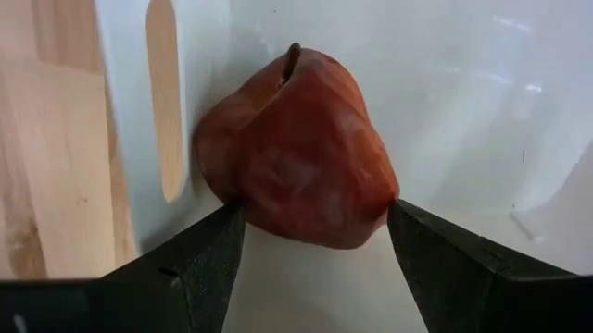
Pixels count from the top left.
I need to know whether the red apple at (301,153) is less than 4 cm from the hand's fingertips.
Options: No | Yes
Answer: Yes
